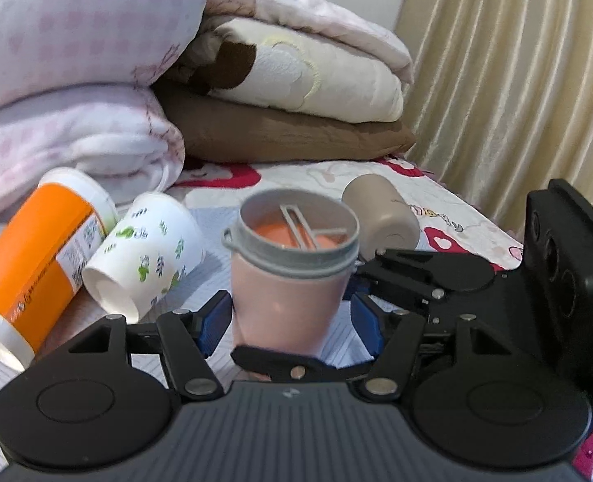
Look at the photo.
Let me know the depth of the beige cup @ (379, 215). -> 0.312 m
Find the distance between the curtain @ (511, 75) and the camera. -> 0.748 m
I wonder if the point at (378, 64) is further away from the camera than the point at (483, 64). True or false? -> false
